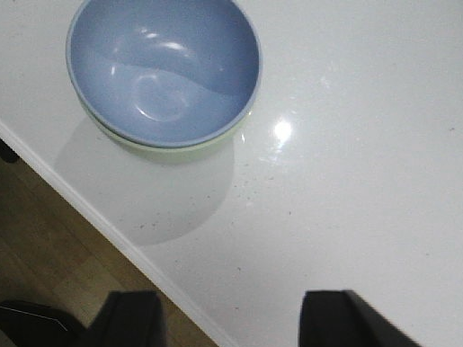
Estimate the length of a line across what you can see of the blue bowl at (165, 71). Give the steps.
Actual span ≈ 13.1 cm
Edges: (69, 74), (259, 74)
Apparent span = 259 - 69 = 190 px
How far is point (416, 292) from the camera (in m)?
0.34
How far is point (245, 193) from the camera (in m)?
0.36
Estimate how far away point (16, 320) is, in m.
0.94
